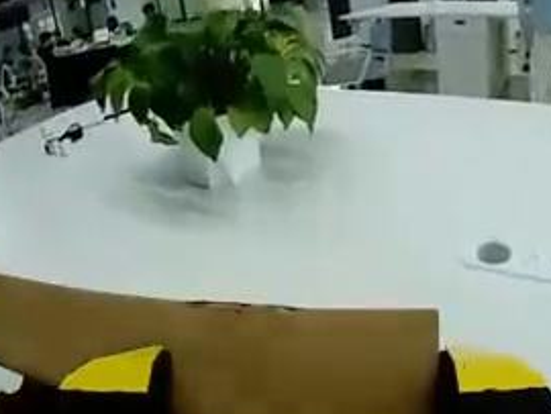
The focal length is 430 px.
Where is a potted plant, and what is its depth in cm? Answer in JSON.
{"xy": [207, 82], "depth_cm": 59.4}
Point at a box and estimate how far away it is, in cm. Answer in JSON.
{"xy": [303, 406], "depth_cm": 10.0}
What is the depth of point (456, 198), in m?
0.571
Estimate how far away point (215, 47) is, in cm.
57.7
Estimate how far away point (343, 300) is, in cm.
42.7
